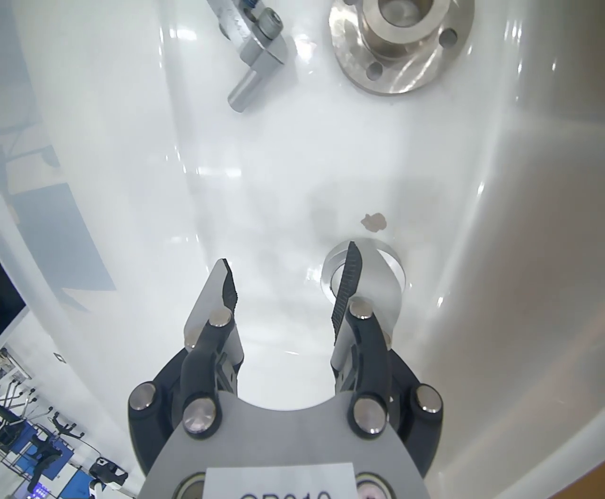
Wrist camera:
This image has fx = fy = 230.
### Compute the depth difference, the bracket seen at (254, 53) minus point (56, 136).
-6.7 cm

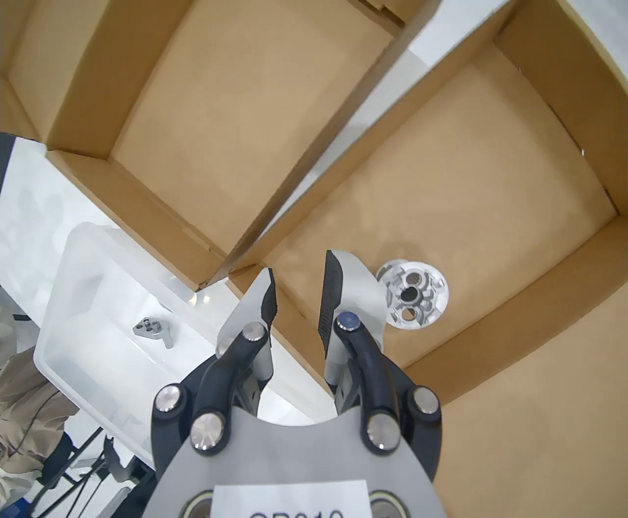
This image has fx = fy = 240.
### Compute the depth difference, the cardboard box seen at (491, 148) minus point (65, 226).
-12.5 cm

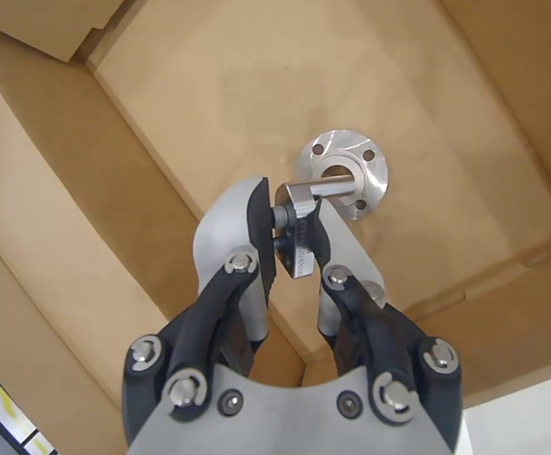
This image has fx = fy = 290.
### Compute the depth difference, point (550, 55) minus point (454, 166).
-4.3 cm

